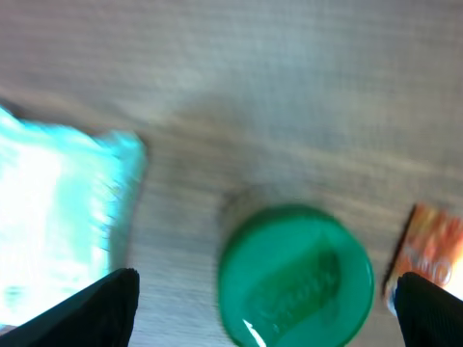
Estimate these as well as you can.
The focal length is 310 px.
- If the photo were rotated 180 degrees, would the green-lidded jar be to the left or right of the orange packet at pixel (450, 245)?
- Right.
- A point one quarter of the way from the green-lidded jar toward the orange packet at pixel (450, 245) lies on which side of the green-lidded jar, left or right?
- Right.
